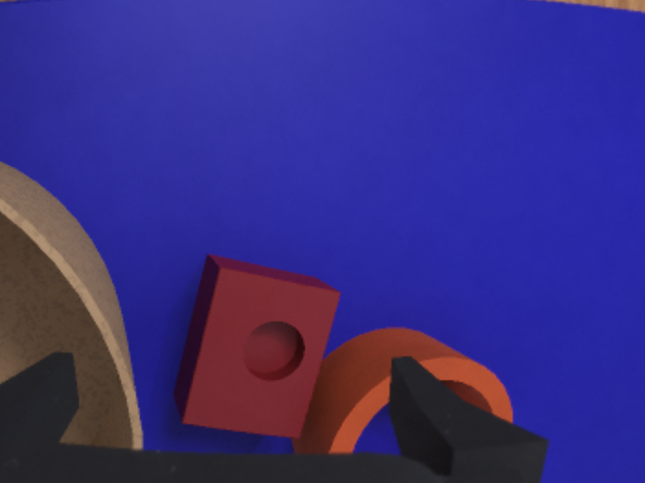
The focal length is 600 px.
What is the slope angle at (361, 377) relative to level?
90 degrees
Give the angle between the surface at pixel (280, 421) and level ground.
0 degrees
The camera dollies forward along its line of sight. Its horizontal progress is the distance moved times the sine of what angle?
22 degrees
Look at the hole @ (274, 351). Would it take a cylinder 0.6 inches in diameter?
yes
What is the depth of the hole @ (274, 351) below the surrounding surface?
0.4 inches
